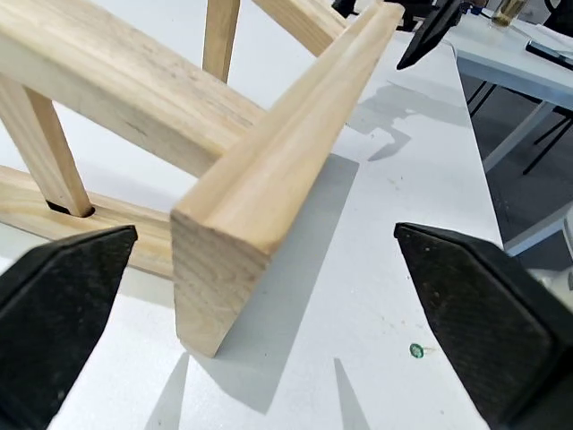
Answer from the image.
Q1. distance camera the spot at (368, 274)
Report lengths in centimetres. Number only.
A1. 20.8

Q2. I'd like the distance from the camera to the spot at (68, 309). Report lengths in centimetres. Number only.
A2. 6.7

Q3. depth of the spot at (63, 295)
Report lengths in centimetres. Number only.
A3. 6.6

Q4. How far off is the spot at (68, 309) from the spot at (84, 322), in centimetres? Number only.
A4. 0.8

Q5. Depth estimate for the spot at (84, 322), please. Report lengths in centimetres. Number only.
A5. 7.3

Q6. Find the distance between the spot at (147, 40) and the camera. Report lengths in centimetres. Number only.
A6. 9.4

Q7. Compute the depth of the spot at (150, 394) in camera coordinates. Report lengths in centimetres. Number only.
A7. 13.8

